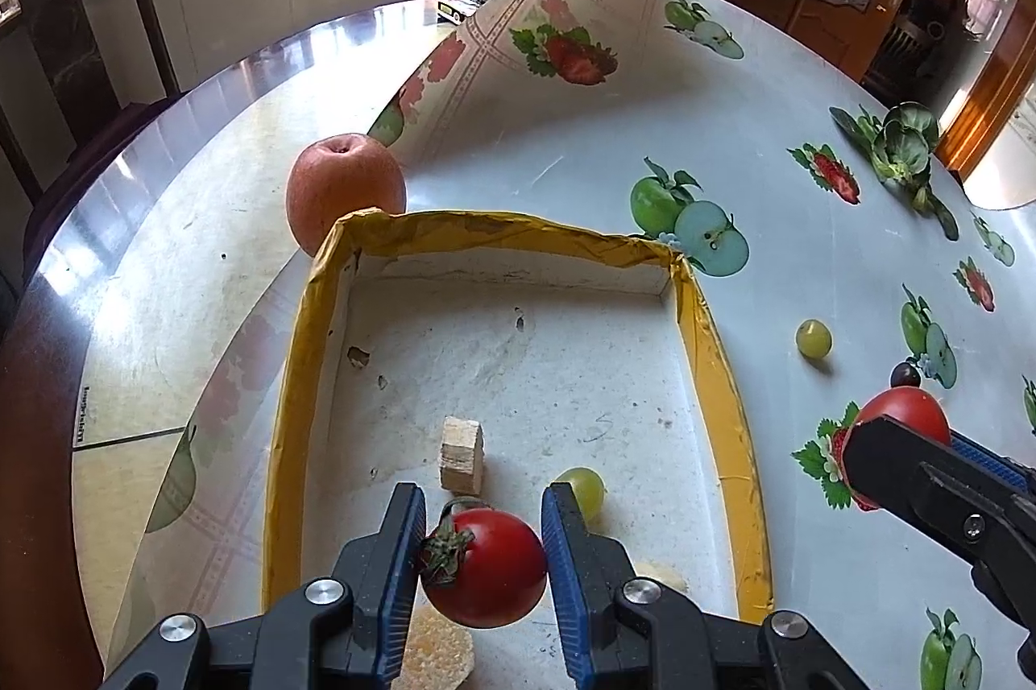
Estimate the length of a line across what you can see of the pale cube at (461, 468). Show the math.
Actual size ≈ 3.2 cm
Edge pixels: (461, 419), (461, 496)
Size in pixels = 496 - 419 = 77 px
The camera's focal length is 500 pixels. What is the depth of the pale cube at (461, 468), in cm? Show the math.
Distance from the camera = focal length * actual size / size in pixels = 500 * 3.2 / 77 = 20.8 cm
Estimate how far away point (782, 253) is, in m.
0.305
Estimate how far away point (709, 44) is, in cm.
37.1
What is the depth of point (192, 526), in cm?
17.9
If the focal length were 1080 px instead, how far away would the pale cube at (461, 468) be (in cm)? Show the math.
Distance from the camera = focal length * actual size / size in pixels = 1080 * 3.2 / 77 = 44.9 cm
